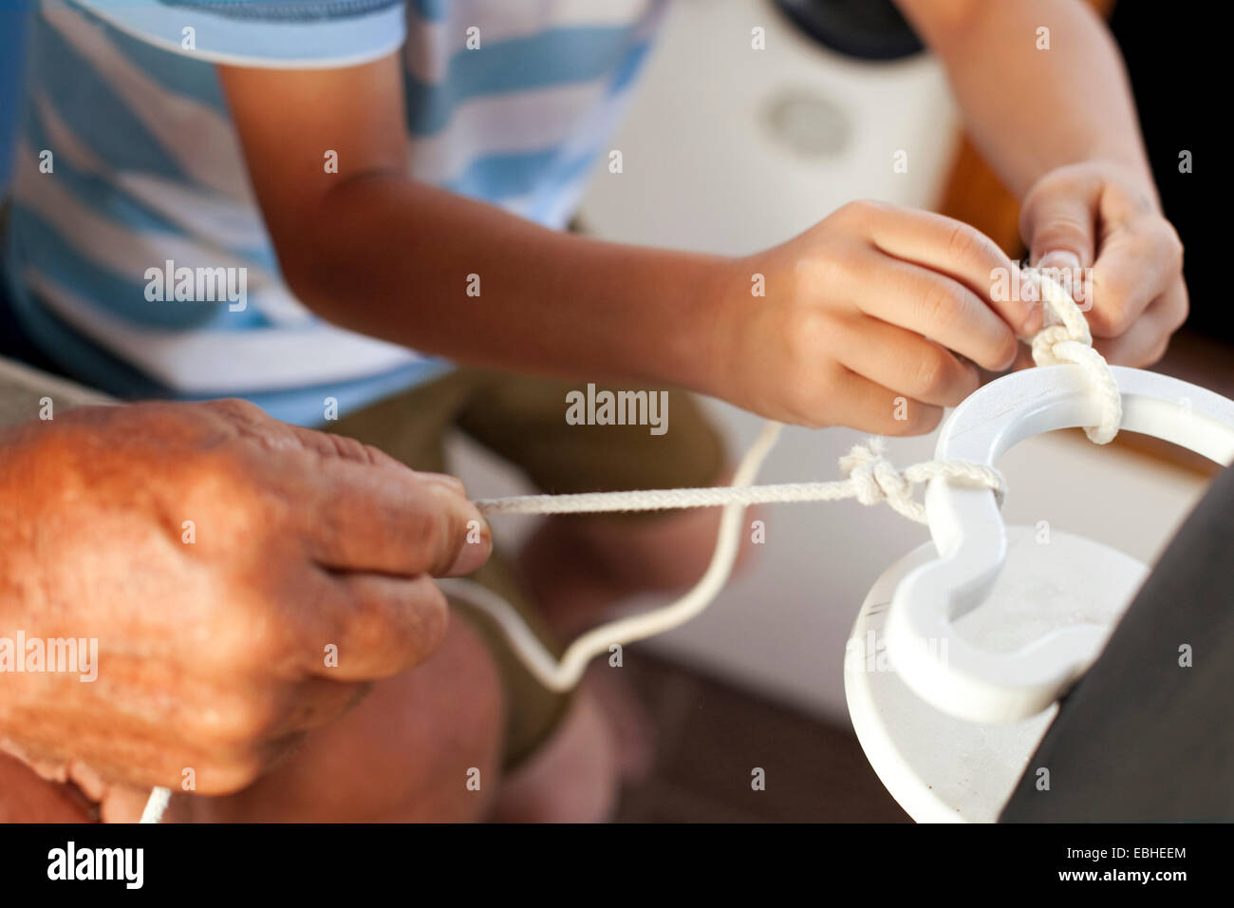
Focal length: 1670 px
What's the depth of point 1220,637 in this frame? Use cm. Digits only.
41.2

What's the depth of point 213,375 in this frame? Use cm. Digits only.
71.0

What's the depth of the knot in rope at 1075,351 in this frame? Use cm. Digits only.
49.1

What's the depth of point 217,659 in this frame? Use cm. Digits only.
46.0

What's the depth of point 56,563 in this frame? Use cm. Digits only.
46.4

The knot in rope at 1075,351 is how far from point 56,563? Use cm. Digits only.
29.9

